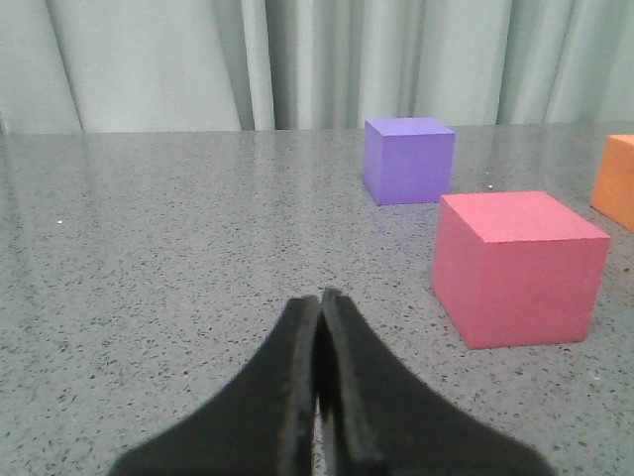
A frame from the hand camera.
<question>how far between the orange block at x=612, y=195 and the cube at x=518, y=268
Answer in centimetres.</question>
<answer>21.0 cm</answer>
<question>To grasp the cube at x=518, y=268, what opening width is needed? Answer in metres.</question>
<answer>0.087 m</answer>
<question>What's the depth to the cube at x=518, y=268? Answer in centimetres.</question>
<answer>22.3 cm</answer>
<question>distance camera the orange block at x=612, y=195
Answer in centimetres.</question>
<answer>37.9 cm</answer>
